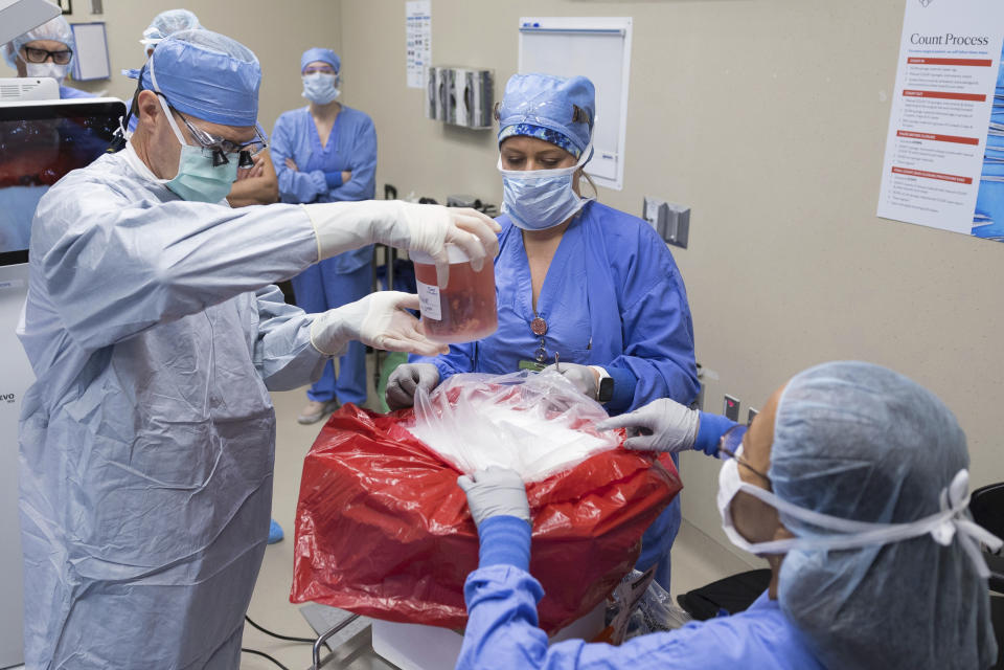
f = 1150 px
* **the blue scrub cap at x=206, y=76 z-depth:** 1.85 metres
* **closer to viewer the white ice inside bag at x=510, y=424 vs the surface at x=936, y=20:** the white ice inside bag at x=510, y=424
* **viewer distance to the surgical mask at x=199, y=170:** 1.88 metres
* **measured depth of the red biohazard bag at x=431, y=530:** 1.60 metres
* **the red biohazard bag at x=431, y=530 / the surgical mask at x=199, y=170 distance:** 0.73 metres
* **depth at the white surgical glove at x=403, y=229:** 1.64 metres
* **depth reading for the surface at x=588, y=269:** 2.20 metres
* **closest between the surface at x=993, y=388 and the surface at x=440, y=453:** the surface at x=440, y=453
